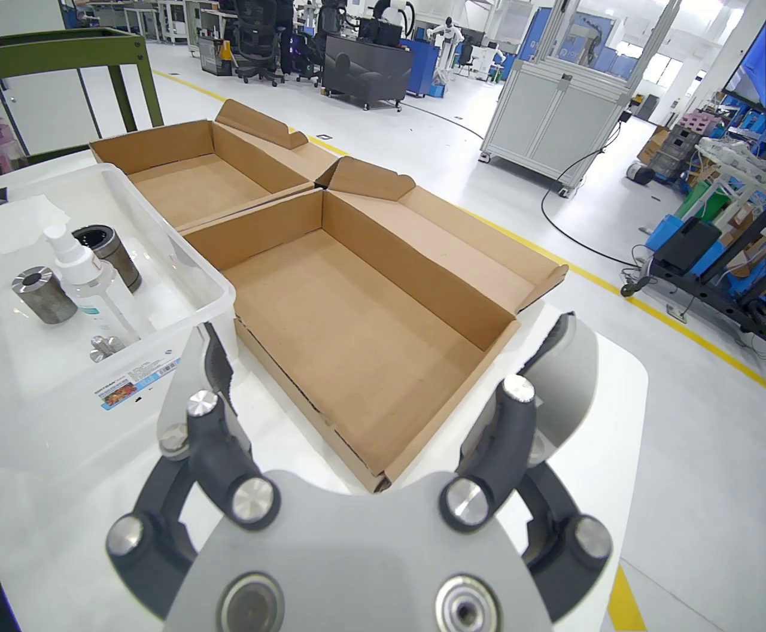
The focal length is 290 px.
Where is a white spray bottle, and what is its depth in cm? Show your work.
Location: (91, 282)
Edge pixels: (72, 300), (114, 268)
Size in pixels = √((114 - 72)² + (300 - 268)²) = 53 px
Real size ≈ 4.0 cm
Depth = focal length × real size / size in pixels = 290 × 4.0 / 53 = 21.9 cm
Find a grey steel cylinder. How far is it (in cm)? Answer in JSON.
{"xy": [99, 237], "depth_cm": 30.7}
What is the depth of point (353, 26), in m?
3.42
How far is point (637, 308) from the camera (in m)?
1.60
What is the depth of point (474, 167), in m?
2.70
